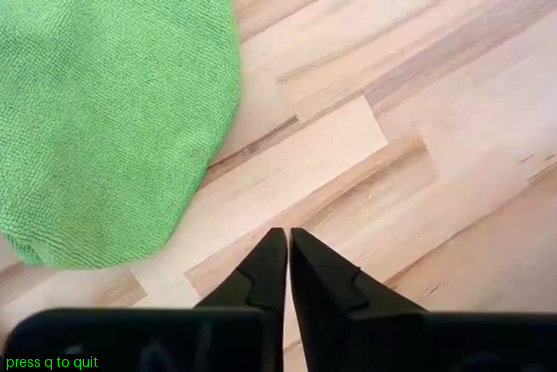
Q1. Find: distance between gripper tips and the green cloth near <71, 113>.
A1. 16.2 centimeters.

